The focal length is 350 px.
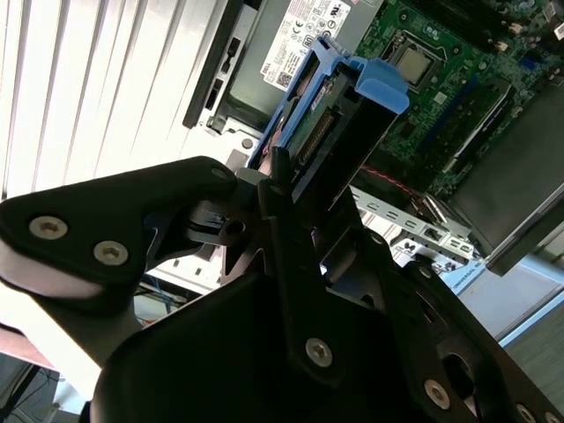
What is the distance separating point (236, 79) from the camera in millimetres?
286

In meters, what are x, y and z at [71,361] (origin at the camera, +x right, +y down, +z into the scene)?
(-0.040, 0.029, 0.065)

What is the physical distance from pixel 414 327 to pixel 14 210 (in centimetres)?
9.1

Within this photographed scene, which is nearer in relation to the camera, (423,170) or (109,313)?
(109,313)

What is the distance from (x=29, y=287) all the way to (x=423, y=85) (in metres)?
0.444

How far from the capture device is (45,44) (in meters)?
0.420

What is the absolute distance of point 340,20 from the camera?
0.263 metres

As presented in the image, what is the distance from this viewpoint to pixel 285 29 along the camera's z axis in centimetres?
26.7

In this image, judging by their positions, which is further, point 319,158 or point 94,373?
point 319,158

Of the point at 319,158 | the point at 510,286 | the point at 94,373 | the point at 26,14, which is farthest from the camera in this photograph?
the point at 510,286

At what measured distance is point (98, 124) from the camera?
471mm

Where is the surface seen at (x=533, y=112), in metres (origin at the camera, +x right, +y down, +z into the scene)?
(0.304, -0.117, 0.416)

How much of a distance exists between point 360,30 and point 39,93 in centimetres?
42.1

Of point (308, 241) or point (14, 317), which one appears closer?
point (14, 317)

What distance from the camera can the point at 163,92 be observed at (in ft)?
1.468

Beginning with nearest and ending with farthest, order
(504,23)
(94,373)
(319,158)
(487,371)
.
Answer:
(94,373) → (487,371) → (319,158) → (504,23)

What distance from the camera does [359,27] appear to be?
26.5 centimetres

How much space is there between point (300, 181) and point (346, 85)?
0.131 ft

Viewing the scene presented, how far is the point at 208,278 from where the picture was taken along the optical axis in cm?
60.8

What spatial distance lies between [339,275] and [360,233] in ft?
0.055

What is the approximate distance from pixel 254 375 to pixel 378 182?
0.959 ft

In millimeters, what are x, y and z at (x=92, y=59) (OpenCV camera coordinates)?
(-235, -186, 428)

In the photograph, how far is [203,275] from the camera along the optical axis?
0.604 meters
